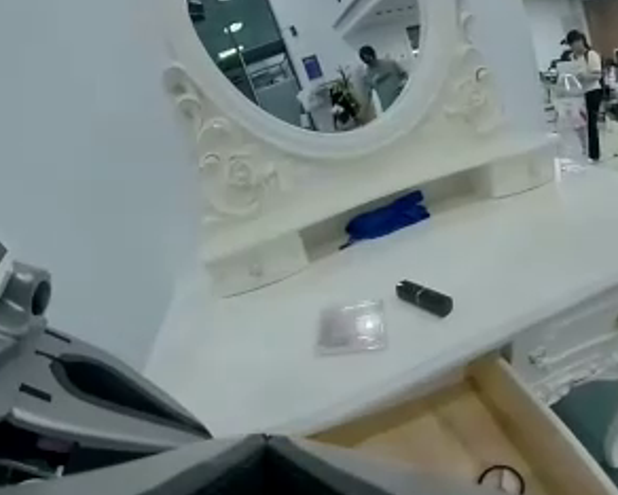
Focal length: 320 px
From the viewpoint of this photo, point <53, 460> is 8.8 cm away.
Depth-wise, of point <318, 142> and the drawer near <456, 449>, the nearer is the drawer near <456, 449>.
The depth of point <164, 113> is 56.2 cm.
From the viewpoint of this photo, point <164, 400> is 15.3 cm away.
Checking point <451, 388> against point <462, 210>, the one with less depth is point <451, 388>.
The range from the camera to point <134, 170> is 58.3 cm.
